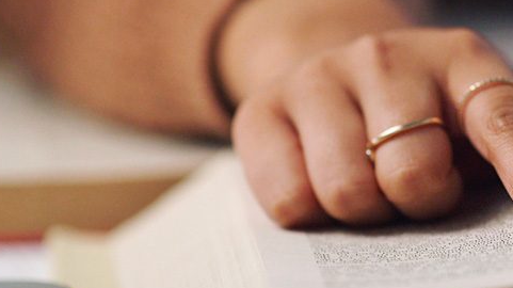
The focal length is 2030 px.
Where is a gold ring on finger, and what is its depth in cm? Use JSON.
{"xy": [400, 132], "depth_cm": 48.3}
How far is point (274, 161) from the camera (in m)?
0.49
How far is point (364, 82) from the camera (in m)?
0.50
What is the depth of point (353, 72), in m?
0.51
